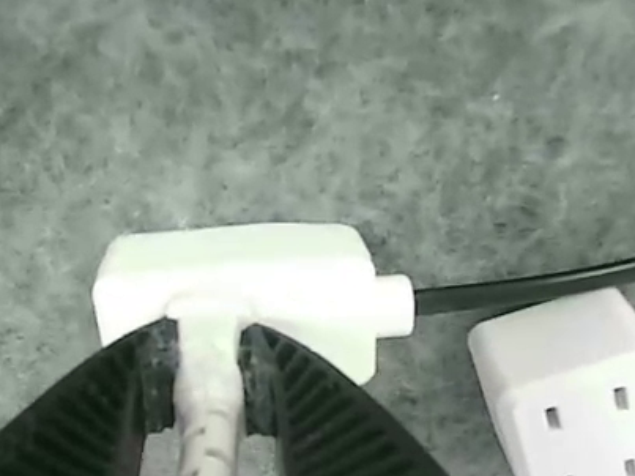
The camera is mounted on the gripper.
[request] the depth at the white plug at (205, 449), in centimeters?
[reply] About 11.1 cm.
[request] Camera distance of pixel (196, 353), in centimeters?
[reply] About 12.6 cm.
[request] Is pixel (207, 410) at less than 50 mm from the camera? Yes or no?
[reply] no
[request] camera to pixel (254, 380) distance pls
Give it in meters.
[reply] 0.120 m, roughly.
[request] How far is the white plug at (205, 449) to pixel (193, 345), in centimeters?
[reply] Best guess: 2.2 cm.
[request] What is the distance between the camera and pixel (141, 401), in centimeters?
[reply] Looks like 11.3 cm.
